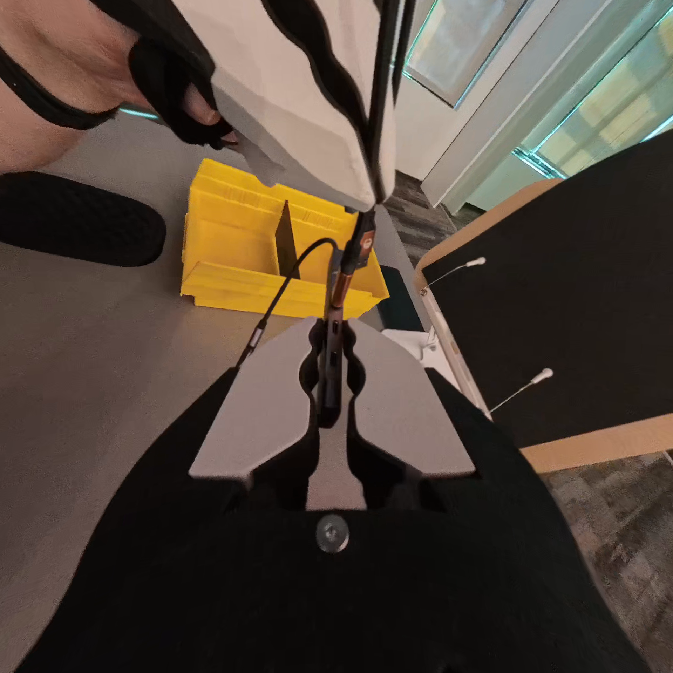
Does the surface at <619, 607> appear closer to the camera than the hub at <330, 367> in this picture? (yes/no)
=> no
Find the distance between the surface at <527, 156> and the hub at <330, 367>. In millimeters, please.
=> 4731 mm
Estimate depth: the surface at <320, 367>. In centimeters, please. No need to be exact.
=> 12 cm
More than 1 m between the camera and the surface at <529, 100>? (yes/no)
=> yes
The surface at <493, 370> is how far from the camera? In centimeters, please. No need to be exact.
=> 36 cm
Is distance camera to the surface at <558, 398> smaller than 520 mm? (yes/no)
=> yes
